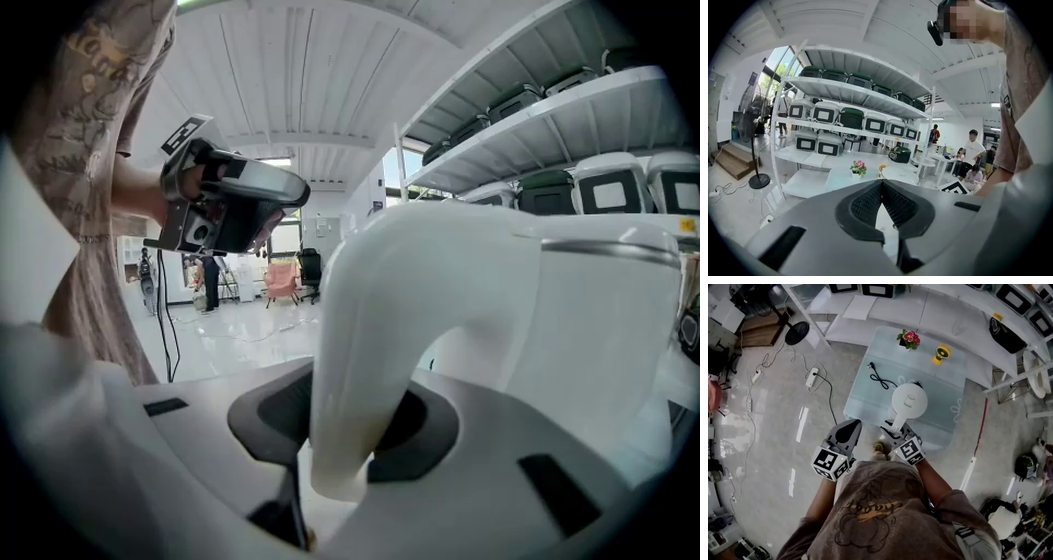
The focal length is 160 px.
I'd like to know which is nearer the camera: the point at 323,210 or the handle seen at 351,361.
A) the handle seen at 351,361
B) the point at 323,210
A
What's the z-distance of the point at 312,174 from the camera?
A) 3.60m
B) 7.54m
A
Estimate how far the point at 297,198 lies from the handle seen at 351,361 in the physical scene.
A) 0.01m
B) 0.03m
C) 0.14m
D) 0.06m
C
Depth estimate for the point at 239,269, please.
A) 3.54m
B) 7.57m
A
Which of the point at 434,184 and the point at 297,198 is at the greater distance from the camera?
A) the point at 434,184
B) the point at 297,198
A
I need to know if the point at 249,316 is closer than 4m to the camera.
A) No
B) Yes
B
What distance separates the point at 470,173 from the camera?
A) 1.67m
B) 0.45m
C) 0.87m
C
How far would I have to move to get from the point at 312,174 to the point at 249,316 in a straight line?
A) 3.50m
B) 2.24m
A
